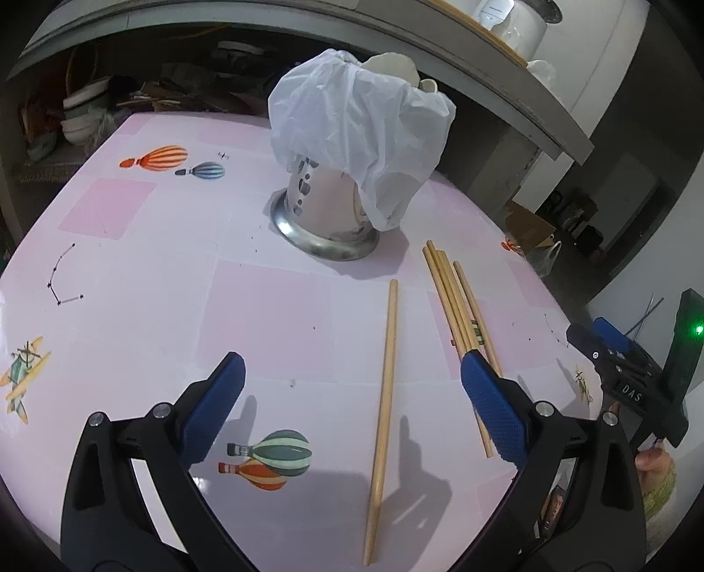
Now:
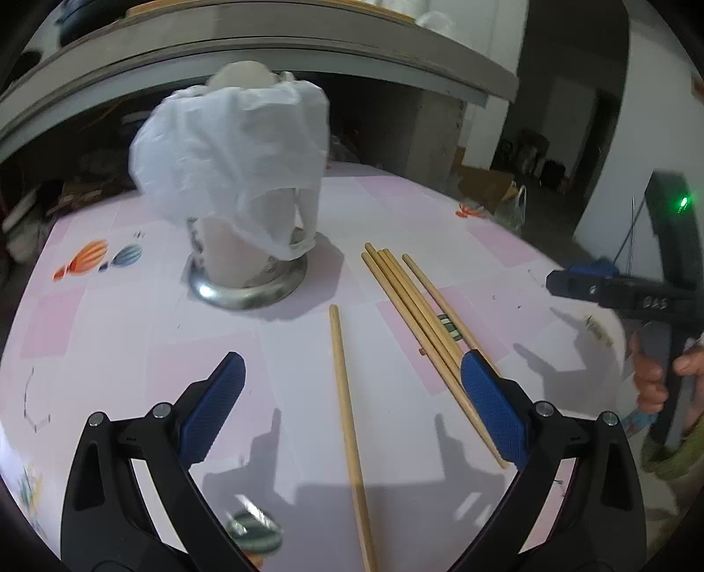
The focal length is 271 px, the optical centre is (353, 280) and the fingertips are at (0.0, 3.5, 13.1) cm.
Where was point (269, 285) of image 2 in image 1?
[345, 244]
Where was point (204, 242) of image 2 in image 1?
[310, 187]
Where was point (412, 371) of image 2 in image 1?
[442, 354]
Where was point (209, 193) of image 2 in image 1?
[349, 152]
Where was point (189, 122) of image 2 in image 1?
[354, 87]
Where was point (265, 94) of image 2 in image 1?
[424, 97]
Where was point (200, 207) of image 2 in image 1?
[336, 159]
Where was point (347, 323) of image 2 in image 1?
[402, 298]
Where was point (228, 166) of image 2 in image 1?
[376, 139]
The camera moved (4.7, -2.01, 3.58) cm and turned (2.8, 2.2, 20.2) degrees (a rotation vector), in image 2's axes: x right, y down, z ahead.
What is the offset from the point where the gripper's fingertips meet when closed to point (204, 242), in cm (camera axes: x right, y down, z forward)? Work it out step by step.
Same point in image 1: (310, 187)
Lens distortion: too large to triangulate
Depth: about 17.9 cm
Right of the camera: about -11.2 cm
Down from the camera: about -2.8 cm
Offset = (right, down, depth) - fingertips = (-11.2, -2.8, 17.9) - (0.0, 3.5, 13.1) = (-11.2, -6.3, 4.8) cm
Between the fingers? no
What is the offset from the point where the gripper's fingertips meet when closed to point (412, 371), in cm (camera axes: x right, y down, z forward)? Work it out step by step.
Same point in image 1: (442, 354)
Lens distortion: too large to triangulate
Depth: about 19.1 cm
Right of the camera: about 4.3 cm
Down from the camera: about 6.8 cm
Offset = (right, down, depth) - fingertips = (4.3, 6.8, 19.1) - (0.0, 3.5, 13.1) = (4.3, 3.3, 6.0) cm
Between the fingers? no
